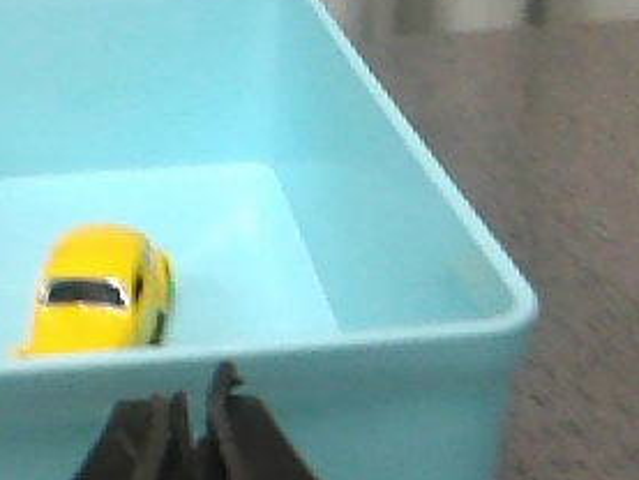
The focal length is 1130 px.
Which is more close to camera, the point at column 554, row 398 or the point at column 591, row 229?
Answer:
point at column 554, row 398
what depth is the point at column 474, row 282 at
(in cm)
Answer:
28.4
How far apart, point to point, are the point at column 591, row 229 and the point at column 342, row 268 (cm)?
Answer:
14.2
Find the distance between the point at column 568, row 395 and the camera. (in cm)
Answer:
39.7
Estimate the camera's range to the point at column 155, row 121. (in cm)
Answer:
53.0
Let me know the depth of the point at column 342, row 268. (in cm)
Answer:
41.3
How far is the point at column 268, row 47 from me, looking through this camera (cm)?
Answer:
51.7
